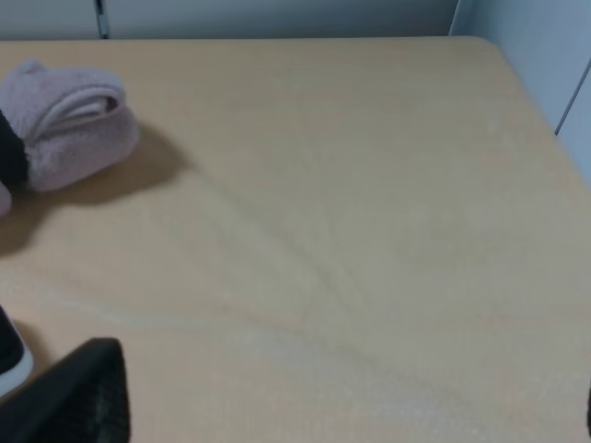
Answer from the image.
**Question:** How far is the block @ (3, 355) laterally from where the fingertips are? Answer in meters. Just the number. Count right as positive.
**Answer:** -0.186

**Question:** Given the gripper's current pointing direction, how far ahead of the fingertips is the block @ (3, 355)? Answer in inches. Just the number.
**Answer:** 8.8

